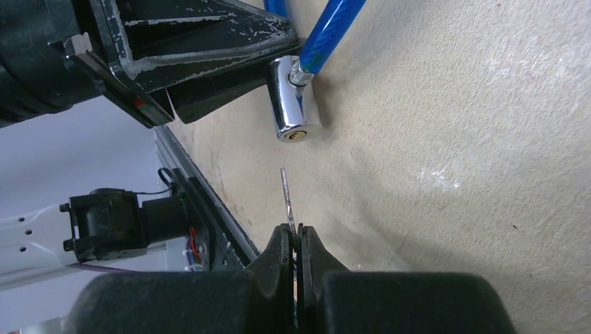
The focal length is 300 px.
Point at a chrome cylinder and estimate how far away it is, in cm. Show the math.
Pixel: (298, 125)
Edges: (283, 56), (301, 140)
Size in pixels = sqrt((301 - 283)^2 + (140 - 56)^2) = 86 px
True size ≈ 4.5 cm
Distance from the camera = focal length * true size / size in pixels = 300 * 4.5 / 86 = 15.7 cm
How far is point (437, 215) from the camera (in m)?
0.120
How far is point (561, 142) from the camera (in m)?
0.084
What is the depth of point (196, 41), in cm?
14.9
